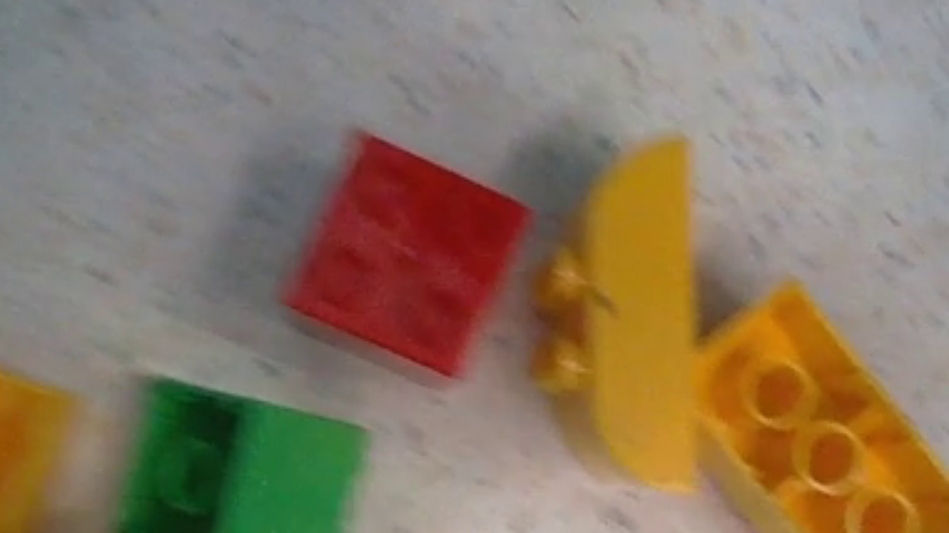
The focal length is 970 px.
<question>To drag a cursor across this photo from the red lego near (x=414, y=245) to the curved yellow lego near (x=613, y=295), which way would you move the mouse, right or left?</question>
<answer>Right</answer>
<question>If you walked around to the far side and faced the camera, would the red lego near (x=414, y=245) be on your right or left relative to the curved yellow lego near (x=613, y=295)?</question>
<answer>Right</answer>
